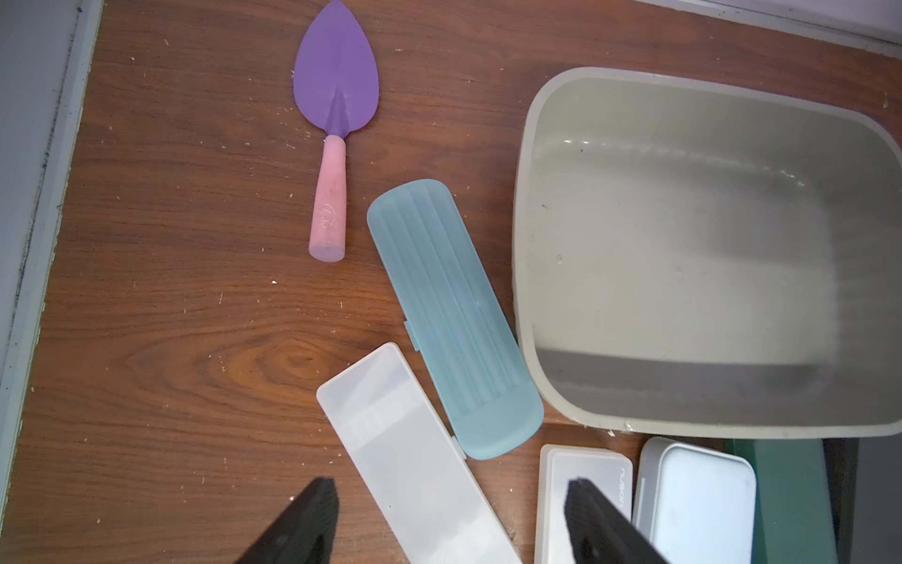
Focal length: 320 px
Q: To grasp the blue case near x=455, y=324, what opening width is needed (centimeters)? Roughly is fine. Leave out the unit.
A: 8
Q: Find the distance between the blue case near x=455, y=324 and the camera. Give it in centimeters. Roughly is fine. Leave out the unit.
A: 27
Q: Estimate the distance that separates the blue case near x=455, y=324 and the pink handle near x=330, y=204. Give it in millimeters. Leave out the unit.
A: 134
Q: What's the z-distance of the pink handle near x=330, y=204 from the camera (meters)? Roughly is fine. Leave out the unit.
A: 0.25
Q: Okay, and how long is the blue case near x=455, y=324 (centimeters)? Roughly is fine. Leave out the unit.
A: 22
